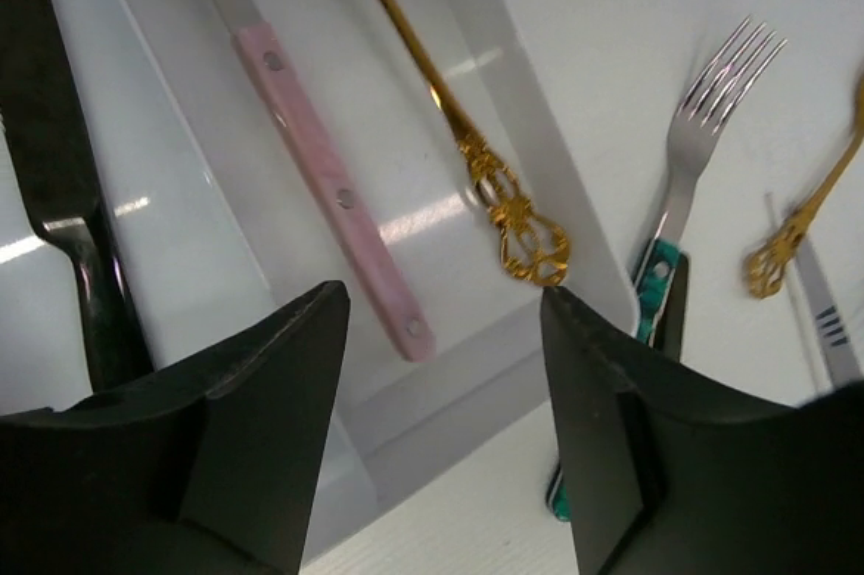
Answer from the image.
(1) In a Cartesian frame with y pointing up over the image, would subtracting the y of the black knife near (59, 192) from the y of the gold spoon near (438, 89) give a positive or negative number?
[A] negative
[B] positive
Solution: B
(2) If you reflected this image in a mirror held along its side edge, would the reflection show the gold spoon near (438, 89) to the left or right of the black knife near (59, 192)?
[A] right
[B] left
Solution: B
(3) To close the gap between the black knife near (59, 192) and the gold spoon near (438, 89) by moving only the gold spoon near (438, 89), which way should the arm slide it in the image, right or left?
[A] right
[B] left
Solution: B
